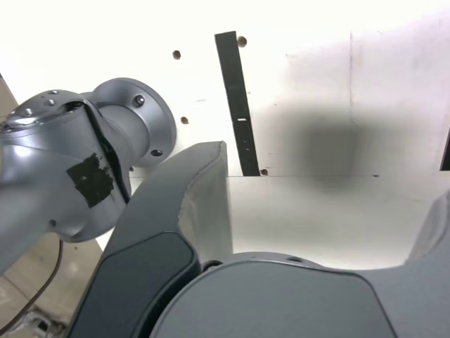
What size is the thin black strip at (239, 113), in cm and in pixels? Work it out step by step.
True size ≈ 14.8 cm
Edge pixels: (225, 33), (250, 175)
Apparent size = √((250 - 225)² + (175 - 33)²) = 144 px
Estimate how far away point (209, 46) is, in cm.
24.7
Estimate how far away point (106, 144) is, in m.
0.234
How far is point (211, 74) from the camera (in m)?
0.261
